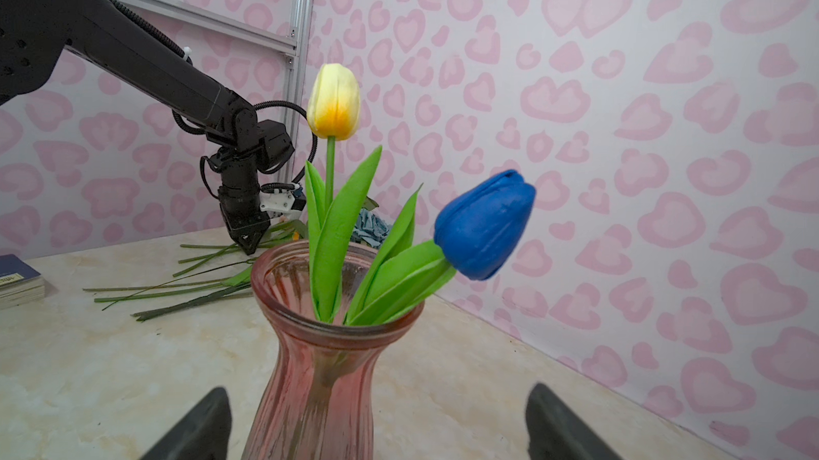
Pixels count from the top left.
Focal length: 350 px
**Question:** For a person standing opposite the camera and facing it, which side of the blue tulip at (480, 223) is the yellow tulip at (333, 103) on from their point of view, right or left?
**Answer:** right

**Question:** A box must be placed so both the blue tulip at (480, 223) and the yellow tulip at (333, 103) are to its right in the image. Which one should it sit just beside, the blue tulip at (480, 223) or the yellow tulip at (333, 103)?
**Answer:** the yellow tulip

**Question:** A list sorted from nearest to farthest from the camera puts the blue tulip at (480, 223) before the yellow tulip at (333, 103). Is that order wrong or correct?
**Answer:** correct

